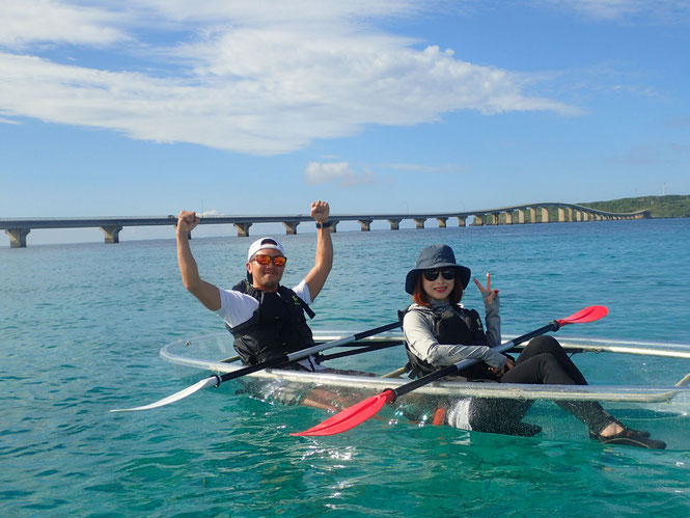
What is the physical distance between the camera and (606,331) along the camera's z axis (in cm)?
1063

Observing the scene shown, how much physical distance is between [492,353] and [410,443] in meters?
1.05

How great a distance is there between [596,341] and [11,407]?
682 cm

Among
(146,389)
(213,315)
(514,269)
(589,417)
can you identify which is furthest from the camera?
(514,269)

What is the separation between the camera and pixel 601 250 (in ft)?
126

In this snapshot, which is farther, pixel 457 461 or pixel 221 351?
pixel 221 351

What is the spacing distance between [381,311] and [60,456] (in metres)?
9.87

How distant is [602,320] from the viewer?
11.7 m

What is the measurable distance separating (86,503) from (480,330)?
3462 millimetres

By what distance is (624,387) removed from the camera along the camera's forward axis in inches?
169

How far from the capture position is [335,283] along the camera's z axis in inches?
869

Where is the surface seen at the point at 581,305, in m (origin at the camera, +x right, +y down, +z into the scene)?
(5.81, 1.15, 14.34)

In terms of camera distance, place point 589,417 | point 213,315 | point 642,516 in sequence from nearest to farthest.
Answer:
point 642,516, point 589,417, point 213,315

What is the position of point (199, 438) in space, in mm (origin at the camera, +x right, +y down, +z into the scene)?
(-1390, 1717, 5586)

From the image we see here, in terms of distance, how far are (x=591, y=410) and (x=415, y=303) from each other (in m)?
1.68

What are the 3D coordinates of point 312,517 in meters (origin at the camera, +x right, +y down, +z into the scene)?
(-0.21, 1.72, 3.89)

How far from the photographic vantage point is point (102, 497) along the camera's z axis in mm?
4383

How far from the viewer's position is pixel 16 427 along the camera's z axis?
20.3 feet

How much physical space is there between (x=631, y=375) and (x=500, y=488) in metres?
2.99

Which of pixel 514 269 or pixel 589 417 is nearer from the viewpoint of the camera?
pixel 589 417

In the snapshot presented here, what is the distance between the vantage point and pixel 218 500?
4219 millimetres

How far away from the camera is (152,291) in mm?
23109

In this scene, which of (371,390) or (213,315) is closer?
(371,390)
